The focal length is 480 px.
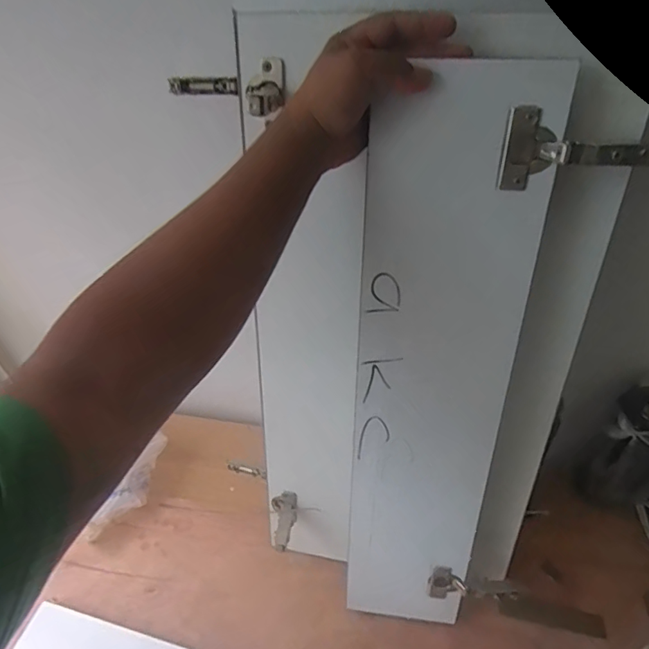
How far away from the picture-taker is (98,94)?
402 mm

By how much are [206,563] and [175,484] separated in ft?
0.501

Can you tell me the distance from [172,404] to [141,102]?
314 millimetres

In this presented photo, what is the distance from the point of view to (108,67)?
0.372m

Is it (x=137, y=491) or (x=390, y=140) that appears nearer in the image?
(x=390, y=140)

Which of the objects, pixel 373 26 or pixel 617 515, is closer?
pixel 373 26

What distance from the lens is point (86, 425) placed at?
287 mm

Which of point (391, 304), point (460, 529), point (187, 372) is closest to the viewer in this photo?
point (187, 372)

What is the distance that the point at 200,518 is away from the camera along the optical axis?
81.2 centimetres

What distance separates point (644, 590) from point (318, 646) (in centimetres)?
47.7

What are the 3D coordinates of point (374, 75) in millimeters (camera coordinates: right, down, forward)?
(37, -181, 353)

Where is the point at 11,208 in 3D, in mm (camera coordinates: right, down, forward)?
(-566, -210, 876)

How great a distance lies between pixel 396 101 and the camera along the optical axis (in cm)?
37.4

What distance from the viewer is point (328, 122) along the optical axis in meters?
0.359

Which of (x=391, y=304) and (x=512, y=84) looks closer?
(x=512, y=84)

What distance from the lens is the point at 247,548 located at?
0.771 meters

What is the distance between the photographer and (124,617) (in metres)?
0.716

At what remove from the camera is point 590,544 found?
2.518 ft

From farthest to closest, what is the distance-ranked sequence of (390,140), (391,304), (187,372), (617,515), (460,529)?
(617,515) → (460,529) → (391,304) → (390,140) → (187,372)

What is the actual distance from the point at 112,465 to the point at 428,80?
348 millimetres

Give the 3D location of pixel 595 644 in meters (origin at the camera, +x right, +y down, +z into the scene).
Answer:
(0.367, 0.435, 0.658)

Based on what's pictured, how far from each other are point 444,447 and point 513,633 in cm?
34.0

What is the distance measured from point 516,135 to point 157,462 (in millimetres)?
773
